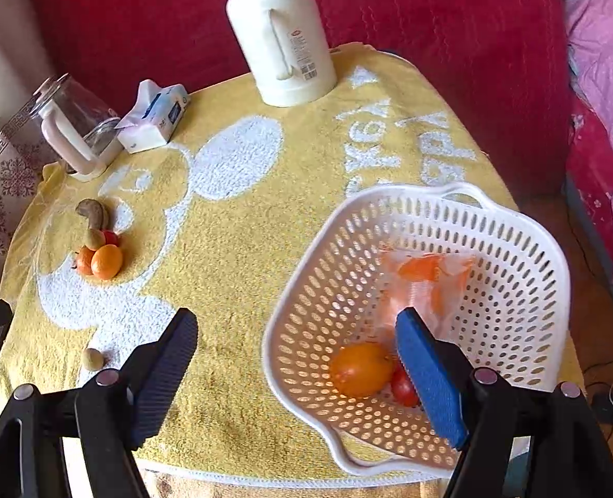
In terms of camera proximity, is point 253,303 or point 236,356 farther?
point 253,303

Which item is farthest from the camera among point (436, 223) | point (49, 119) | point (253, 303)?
point (49, 119)

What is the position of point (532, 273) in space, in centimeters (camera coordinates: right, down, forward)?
(15.6, 1.9, 18.0)

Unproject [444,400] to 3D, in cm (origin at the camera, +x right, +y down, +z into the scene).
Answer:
(3.8, 4.2, 7.4)

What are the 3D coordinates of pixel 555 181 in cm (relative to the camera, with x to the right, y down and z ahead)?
(97.0, -24.3, 94.6)

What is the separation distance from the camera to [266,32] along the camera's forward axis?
0.325 metres

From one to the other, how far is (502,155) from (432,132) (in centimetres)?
79.4

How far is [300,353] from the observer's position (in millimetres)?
196

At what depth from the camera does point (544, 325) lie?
0.154 meters

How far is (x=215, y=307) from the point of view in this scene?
0.935 ft

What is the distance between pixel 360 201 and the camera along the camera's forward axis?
22.2 centimetres

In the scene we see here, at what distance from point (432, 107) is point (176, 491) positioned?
50.9 centimetres

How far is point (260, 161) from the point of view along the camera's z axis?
1.240ft

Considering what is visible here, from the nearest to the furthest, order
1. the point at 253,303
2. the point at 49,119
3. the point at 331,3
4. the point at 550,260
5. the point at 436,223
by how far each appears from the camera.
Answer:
the point at 550,260 < the point at 436,223 < the point at 253,303 < the point at 49,119 < the point at 331,3

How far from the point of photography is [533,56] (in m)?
0.673

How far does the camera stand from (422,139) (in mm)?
335

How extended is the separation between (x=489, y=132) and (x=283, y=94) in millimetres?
789

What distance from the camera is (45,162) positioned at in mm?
761

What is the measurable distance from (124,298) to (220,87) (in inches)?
16.25

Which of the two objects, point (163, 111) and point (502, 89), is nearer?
point (163, 111)

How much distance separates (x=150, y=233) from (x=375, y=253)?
276 millimetres

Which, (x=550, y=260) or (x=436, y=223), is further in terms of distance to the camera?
(x=436, y=223)

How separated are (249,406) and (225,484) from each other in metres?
0.070
